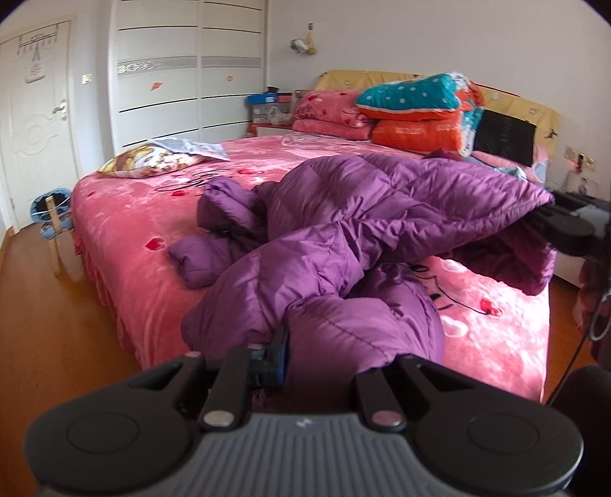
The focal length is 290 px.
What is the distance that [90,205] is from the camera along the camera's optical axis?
0.681 metres

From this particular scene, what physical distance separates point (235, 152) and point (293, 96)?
1.640m

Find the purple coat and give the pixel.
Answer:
(344, 237)

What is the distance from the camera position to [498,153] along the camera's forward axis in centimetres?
116.5

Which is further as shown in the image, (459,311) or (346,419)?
(459,311)

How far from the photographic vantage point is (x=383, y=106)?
1.373m

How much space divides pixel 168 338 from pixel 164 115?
2.418 meters

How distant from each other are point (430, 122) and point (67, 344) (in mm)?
1937

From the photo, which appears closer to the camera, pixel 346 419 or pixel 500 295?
pixel 346 419

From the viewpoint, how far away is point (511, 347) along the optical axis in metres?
0.305

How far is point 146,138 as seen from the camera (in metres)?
1.963

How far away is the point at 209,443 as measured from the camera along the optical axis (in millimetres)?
52

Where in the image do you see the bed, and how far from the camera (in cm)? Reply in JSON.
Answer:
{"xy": [126, 229], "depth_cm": 50.8}

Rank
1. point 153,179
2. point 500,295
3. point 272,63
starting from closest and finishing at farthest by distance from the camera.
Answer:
point 500,295
point 153,179
point 272,63

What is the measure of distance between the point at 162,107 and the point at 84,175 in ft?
3.254

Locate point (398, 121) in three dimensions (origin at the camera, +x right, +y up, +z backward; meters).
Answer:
(0.527, 0.837, -1.397)

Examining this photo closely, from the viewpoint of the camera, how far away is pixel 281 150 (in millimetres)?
1222

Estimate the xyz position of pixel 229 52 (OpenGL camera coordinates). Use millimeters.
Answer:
(-727, 2089, -2080)

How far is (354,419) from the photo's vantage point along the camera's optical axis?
2.41 inches
